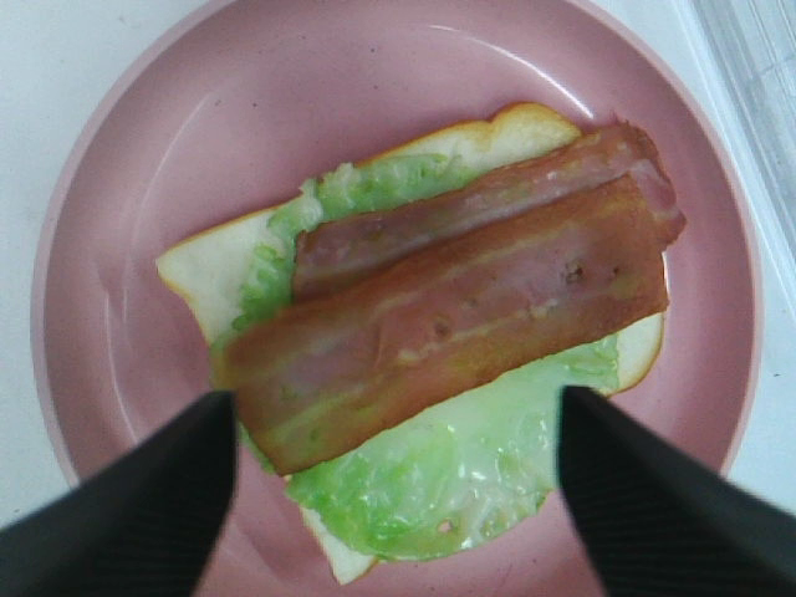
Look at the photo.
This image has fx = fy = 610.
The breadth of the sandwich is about 6 in.
